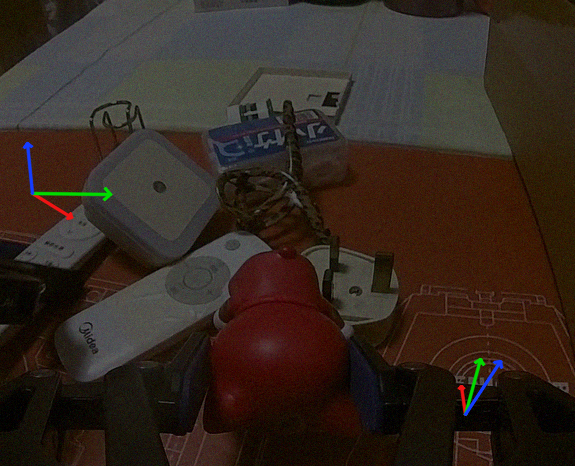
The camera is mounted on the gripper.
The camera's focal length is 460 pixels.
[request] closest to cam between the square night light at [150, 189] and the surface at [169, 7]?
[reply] the square night light at [150, 189]
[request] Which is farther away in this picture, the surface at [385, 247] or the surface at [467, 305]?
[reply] the surface at [385, 247]
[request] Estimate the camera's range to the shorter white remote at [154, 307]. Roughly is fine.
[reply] 21 centimeters
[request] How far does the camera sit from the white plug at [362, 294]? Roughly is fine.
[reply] 20 centimeters
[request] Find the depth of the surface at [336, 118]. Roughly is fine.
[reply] 35 centimeters
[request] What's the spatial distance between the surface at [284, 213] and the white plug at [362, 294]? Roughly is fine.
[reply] 7 centimeters
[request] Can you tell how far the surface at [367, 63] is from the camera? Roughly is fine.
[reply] 43 centimeters
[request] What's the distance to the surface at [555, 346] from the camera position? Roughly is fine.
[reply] 19 centimeters
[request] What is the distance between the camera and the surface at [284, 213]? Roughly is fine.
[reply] 26 centimeters
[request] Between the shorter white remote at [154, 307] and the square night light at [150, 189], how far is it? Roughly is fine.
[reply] 6 centimeters
